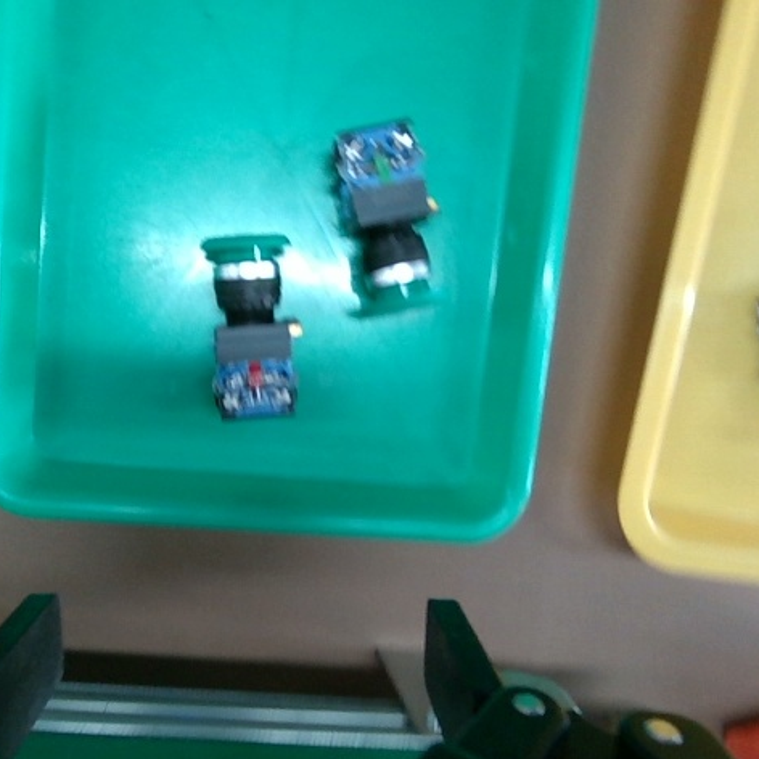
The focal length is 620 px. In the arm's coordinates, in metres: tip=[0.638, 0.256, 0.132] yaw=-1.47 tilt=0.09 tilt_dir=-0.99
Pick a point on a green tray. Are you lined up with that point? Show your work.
Green tray: at (155, 127)
Where the gripper would land: (244, 500)
Error right in the picture ~ -0.037 m
Error up in the picture ~ 0.169 m
Picture right, in the arm's axes = (cos(yaw), sin(yaw)) = (cos(-1.47), sin(-1.47)) = (0.101, -0.995)
Picture up, in the arm's axes = (-sin(yaw), cos(yaw)) = (0.995, 0.101)
Move = error right * picture right + error up * picture up = -0.037 * (0.101, -0.995) + 0.169 * (0.995, 0.101) = (0.164, 0.054) m
Goal = tip + move = (0.638, 0.256) + (0.164, 0.054) = (0.802, 0.310) m
Length of the move = sqrt(0.164**2 + 0.054**2) = 0.173 m
Lined up (within 0.02 m)? 0.173 >= 0.02, so no
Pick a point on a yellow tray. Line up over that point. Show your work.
Yellow tray: at (709, 497)
Where the gripper would land: (244, 500)
Error right in the picture ~ 0.241 m
Error up in the picture ~ -0.012 m
Picture right, in the arm's axes = (cos(yaw), sin(yaw)) = (cos(-1.47), sin(-1.47)) = (0.101, -0.995)
Picture up, in the arm's axes = (-sin(yaw), cos(yaw)) = (0.995, 0.101)
Move = error right * picture right + error up * picture up = 0.241 * (0.101, -0.995) + (-0.012) * (0.995, 0.101) = (0.012, -0.241) m
Goal = tip + move = (0.638, 0.256) + (0.012, -0.241) = (0.650, 0.015) m
Length of the move = sqrt(0.012**2 + (-0.241)**2) = 0.241 m
Already lined up (within 0.02 m)? 0.241 >= 0.02, so no
